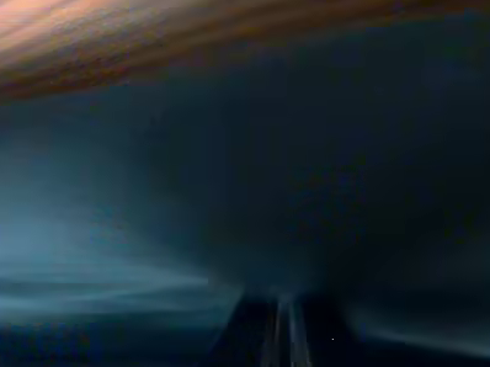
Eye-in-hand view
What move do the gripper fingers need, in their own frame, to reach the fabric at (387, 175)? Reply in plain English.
The move that takes the tool tip to the fabric at (387, 175), in its own frame, is 0.020 m right, 0.036 m up and 0.006 m back.

